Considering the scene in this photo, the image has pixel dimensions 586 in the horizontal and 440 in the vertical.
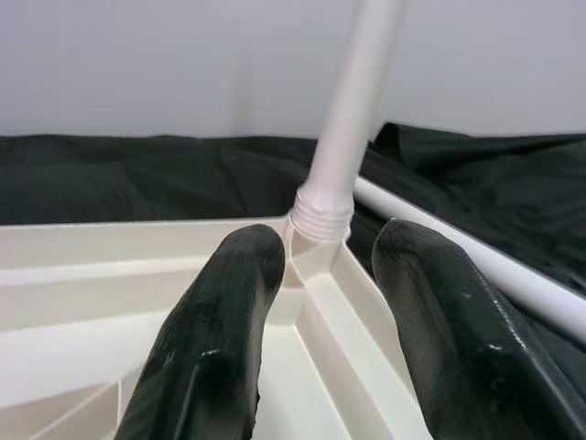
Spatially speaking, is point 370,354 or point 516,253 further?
point 516,253

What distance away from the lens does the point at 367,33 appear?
254mm

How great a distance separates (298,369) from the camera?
8.16 inches

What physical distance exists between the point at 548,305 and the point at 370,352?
18.0 centimetres

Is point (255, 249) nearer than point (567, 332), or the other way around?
point (255, 249)

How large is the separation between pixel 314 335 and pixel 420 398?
0.15 meters

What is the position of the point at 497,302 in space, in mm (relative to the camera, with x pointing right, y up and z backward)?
(33, -14, -63)

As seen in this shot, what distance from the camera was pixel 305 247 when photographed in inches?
11.83

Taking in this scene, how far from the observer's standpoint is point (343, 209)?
1.001ft

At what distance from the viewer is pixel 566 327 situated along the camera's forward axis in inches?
11.58

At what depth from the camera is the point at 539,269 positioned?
1.227ft

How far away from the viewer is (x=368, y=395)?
19.1cm

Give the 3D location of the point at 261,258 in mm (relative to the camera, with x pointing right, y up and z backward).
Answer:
(-8, -9, -82)

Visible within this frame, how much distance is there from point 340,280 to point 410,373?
0.629 ft

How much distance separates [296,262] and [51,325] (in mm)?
156

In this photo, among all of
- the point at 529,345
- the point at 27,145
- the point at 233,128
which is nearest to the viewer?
the point at 529,345

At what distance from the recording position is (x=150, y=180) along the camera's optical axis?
1.163ft

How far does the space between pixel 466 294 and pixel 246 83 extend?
46.6 centimetres

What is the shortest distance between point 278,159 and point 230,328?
15.71 inches

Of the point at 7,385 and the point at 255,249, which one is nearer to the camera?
the point at 255,249

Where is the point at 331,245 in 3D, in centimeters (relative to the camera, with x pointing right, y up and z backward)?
(2.5, -2.2, -29.1)

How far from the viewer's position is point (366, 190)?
1.319 feet

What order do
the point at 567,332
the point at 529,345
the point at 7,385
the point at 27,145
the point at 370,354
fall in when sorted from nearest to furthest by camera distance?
the point at 529,345 → the point at 7,385 → the point at 370,354 → the point at 567,332 → the point at 27,145
